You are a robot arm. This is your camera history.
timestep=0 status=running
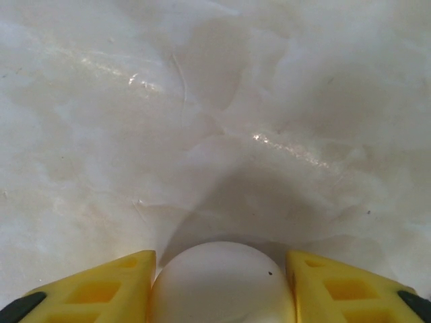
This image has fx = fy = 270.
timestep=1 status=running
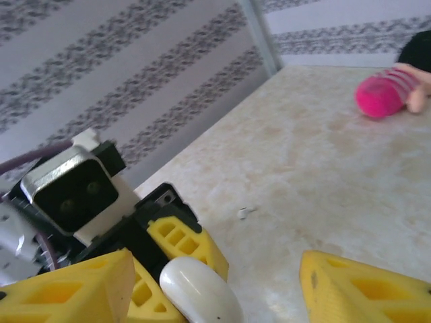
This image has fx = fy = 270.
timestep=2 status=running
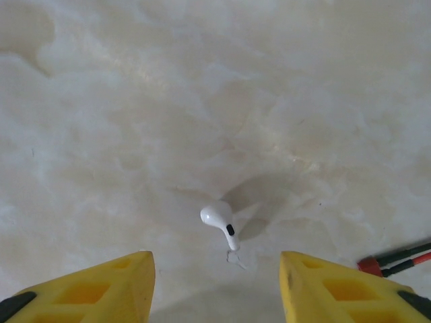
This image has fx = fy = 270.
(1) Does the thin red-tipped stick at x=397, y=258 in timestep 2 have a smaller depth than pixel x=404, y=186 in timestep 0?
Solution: Nope
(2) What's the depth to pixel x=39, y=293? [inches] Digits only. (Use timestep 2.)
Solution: 2.5
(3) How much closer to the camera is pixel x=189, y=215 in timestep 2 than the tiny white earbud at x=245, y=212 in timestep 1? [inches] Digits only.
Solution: 13.0
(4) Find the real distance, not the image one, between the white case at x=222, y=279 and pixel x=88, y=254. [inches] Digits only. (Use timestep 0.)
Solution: 2.0
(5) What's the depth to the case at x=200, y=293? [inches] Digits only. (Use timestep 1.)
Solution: 4.7
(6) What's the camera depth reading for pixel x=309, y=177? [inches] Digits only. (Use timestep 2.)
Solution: 5.7
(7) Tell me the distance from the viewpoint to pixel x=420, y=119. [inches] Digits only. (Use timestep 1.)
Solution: 17.4
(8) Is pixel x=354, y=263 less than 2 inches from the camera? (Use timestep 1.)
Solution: Nope
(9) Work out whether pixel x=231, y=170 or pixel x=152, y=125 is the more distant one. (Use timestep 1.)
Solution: pixel x=152, y=125
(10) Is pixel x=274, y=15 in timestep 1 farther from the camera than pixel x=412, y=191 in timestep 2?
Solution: Yep
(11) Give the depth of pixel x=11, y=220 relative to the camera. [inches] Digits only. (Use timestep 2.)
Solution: 5.6
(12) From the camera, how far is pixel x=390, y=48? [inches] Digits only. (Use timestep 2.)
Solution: 5.0
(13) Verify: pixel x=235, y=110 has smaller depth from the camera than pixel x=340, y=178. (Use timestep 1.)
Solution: Nope
